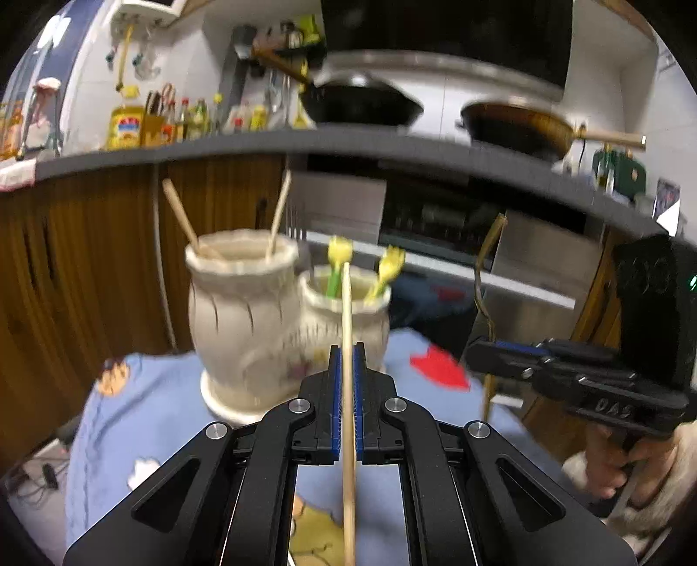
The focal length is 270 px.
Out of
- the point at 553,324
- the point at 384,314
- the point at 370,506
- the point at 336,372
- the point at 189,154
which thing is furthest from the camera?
the point at 189,154

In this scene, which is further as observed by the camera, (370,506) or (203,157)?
(203,157)

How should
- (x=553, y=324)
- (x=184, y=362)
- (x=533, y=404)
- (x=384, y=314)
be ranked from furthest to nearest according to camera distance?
(x=533, y=404), (x=553, y=324), (x=184, y=362), (x=384, y=314)

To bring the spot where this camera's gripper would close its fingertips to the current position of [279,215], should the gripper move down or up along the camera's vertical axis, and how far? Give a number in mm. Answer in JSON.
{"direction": "up", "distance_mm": 94}

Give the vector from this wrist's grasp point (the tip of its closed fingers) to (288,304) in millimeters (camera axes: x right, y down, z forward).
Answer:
(-42, -23, 52)

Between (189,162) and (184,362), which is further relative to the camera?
(189,162)

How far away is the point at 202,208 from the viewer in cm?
55.6

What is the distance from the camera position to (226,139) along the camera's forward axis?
44.1 cm

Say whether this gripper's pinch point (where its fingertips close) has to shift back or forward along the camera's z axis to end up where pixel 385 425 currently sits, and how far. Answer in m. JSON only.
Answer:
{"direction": "back", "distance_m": 0.059}

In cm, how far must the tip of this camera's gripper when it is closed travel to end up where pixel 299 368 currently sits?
8.5

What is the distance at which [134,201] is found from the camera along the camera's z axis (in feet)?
1.797

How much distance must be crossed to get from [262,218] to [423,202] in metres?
0.302

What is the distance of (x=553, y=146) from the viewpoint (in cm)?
41.0

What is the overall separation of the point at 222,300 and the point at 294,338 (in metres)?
0.059

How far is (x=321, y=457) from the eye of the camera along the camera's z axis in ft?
0.211

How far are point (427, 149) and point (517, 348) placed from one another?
308 millimetres

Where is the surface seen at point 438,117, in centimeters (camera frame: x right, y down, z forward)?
(31.8, -60.4, 77.4)

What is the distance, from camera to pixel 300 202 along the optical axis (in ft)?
1.523

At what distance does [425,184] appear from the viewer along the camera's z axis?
18.85 inches

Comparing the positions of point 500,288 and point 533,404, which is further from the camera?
point 533,404

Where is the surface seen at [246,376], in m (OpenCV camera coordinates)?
(-0.073, 0.063, 0.175)

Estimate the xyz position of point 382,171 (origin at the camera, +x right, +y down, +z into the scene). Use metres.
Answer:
(0.067, -0.232, 0.499)

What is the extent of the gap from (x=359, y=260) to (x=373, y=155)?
0.574 feet

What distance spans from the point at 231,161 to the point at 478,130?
1.865 ft

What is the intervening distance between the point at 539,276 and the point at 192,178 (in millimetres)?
763

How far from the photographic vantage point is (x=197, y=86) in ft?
2.618

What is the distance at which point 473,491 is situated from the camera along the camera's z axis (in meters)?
0.047
